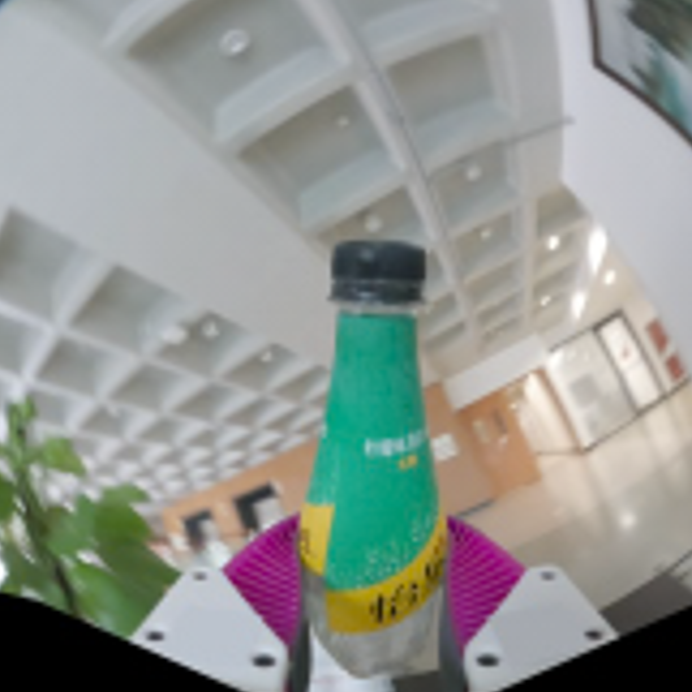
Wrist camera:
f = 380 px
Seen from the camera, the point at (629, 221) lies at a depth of 2.40 m.
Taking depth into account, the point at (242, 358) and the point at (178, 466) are 4.21 m apart.
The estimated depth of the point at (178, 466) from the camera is 6.99 m.
